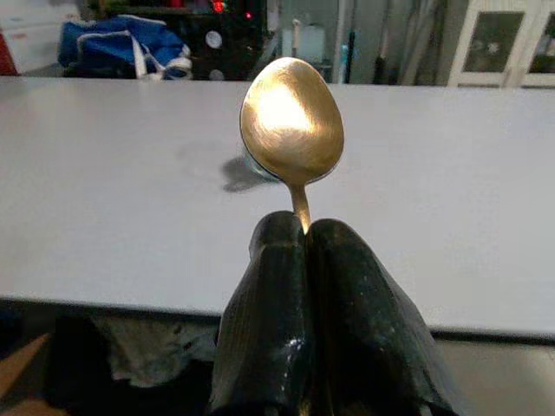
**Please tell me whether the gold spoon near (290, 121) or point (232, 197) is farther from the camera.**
point (232, 197)

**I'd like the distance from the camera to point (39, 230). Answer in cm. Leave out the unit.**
31.8

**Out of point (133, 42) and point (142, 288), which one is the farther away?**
point (133, 42)

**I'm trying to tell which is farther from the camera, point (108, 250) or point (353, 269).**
point (108, 250)

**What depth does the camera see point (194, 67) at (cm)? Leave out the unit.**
101.8

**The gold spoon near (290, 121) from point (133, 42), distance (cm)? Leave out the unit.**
87.6

